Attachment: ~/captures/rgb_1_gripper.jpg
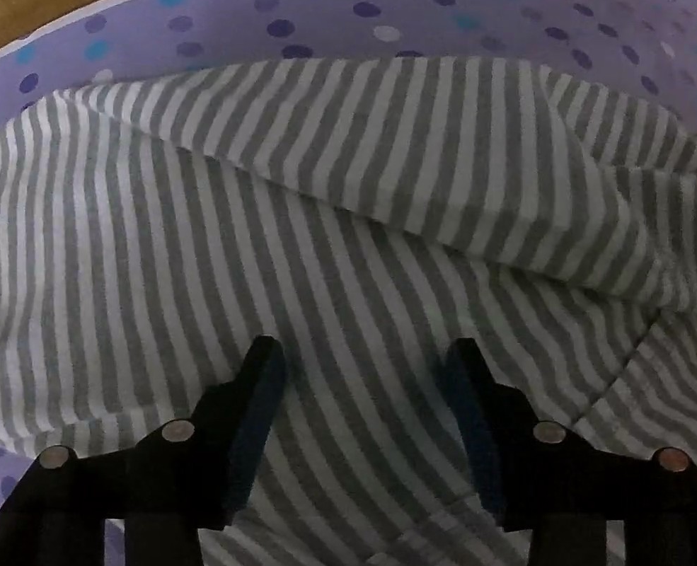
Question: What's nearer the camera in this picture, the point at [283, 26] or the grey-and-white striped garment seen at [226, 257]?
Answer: grey-and-white striped garment seen at [226, 257]

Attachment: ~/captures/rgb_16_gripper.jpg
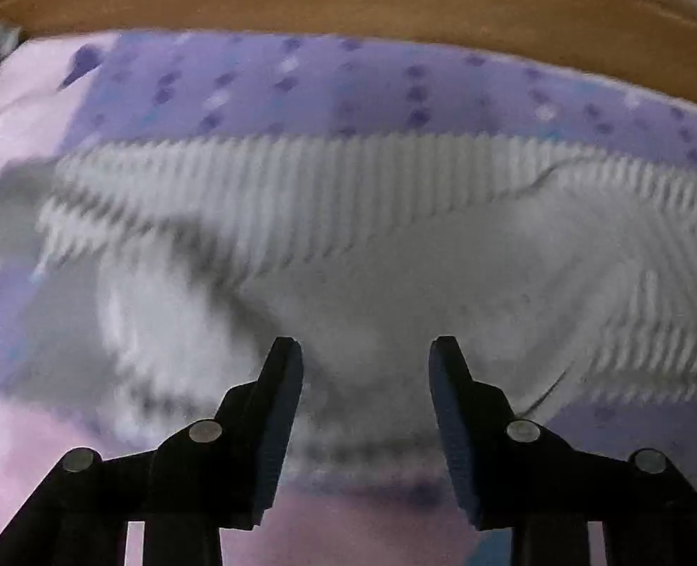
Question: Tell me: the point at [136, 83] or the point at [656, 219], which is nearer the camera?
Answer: point at [656, 219]

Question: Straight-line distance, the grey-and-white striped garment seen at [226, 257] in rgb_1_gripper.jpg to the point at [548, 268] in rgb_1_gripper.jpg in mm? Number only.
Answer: 100

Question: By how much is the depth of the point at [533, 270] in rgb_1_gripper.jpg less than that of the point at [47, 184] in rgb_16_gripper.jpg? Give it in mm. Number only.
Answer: 74

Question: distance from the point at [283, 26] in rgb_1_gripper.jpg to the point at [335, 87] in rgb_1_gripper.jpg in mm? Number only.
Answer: 55

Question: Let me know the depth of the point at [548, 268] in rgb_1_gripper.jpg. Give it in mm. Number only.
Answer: 127

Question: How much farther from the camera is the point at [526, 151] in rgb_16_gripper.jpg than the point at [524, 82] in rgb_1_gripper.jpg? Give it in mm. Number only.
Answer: 79

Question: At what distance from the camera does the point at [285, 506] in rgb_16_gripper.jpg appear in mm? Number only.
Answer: 149

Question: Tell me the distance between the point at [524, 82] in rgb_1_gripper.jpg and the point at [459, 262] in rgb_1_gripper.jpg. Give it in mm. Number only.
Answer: 75

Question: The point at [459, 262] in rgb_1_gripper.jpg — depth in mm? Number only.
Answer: 130

